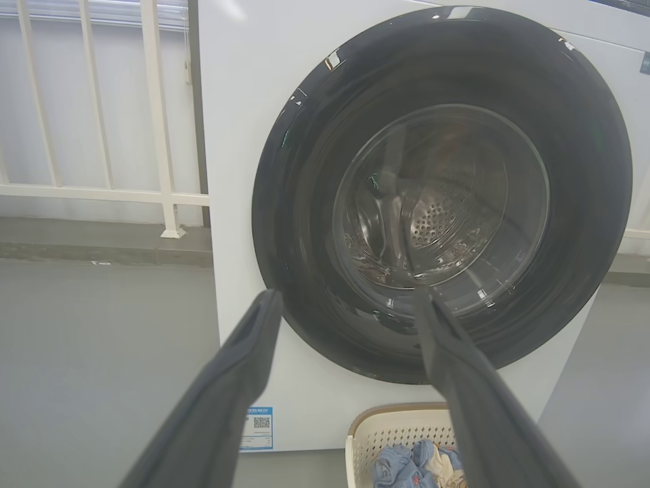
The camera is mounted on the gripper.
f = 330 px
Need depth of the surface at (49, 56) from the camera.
About 96.0 centimetres.
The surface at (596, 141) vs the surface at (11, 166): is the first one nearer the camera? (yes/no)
Yes.
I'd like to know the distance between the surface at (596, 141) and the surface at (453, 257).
About 22.8 centimetres.
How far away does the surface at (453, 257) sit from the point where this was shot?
About 48.8 centimetres.
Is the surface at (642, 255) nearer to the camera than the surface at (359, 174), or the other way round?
The surface at (359, 174).
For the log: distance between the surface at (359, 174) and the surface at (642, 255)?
About 165.8 centimetres.
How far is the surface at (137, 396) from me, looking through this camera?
About 71.0 centimetres.
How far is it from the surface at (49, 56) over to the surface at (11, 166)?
About 37.5 centimetres.
